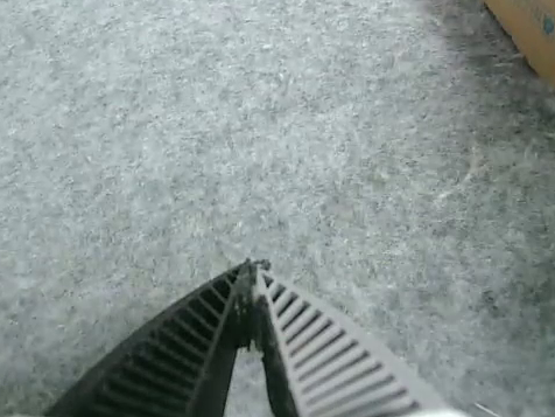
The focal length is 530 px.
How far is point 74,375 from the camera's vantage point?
19.3cm

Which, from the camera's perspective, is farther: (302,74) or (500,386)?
(302,74)

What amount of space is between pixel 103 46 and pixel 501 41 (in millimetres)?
220

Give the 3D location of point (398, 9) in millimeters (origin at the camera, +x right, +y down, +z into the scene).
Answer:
(67, -110, 289)

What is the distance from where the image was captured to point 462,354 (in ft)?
0.59

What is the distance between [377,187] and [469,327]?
6.8 centimetres

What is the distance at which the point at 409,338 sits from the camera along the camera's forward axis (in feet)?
0.60

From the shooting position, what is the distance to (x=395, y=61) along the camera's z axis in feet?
0.87

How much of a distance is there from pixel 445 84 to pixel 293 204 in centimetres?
9.8

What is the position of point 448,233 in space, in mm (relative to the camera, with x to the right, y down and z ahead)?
(66, 9, 205)

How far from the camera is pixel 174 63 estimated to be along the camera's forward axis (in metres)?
0.29

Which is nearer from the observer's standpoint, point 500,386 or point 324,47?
point 500,386

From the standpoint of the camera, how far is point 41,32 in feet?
1.07

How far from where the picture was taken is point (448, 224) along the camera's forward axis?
0.681 feet

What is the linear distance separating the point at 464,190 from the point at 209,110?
0.421 feet

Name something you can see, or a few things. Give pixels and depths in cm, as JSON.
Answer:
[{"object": "box", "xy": [541, 21], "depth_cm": 23.2}]

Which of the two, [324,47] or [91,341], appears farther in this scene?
[324,47]

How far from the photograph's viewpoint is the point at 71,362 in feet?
0.64
